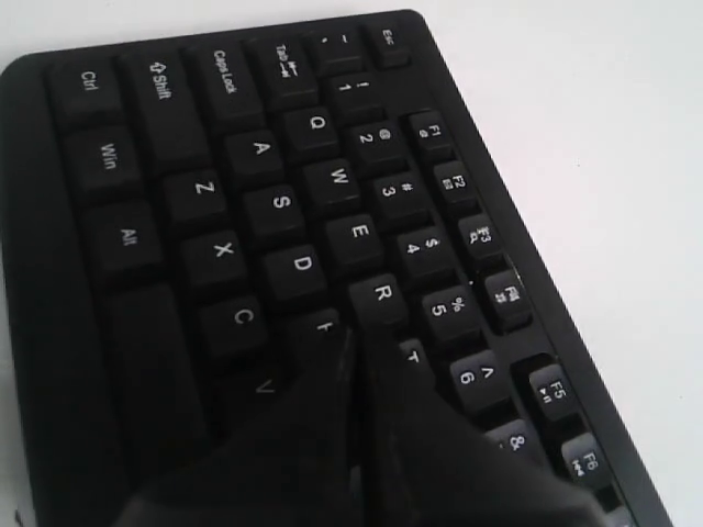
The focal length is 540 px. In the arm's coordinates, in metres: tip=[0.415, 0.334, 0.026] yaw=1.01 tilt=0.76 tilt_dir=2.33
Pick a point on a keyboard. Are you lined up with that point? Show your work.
Keyboard: pixel (227, 197)
Spot straight below the gripper: (338, 399)
Offset right in the picture ≈ -0.033 m
Offset up in the picture ≈ 0.054 m
Picture right, in the arm's axes = (cos(yaw), sin(yaw)) = (cos(1.01), sin(1.01)) = (0.532, 0.847)
Picture up, in the arm's axes = (-sin(yaw), cos(yaw)) = (-0.847, 0.532)
Move = offset right * picture right + offset up * picture up = -0.033 * (0.532, 0.847) + 0.054 * (-0.847, 0.532) = (-0.063, 0.001) m
New position = tip + move = (0.415, 0.334) + (-0.063, 0.001) = (0.352, 0.335) m
Distance to move = sqrt((-0.063)^2 + 0.001^2) = 0.063 m
Lined up (within 0.02 m)? 0.063 >= 0.02, so no
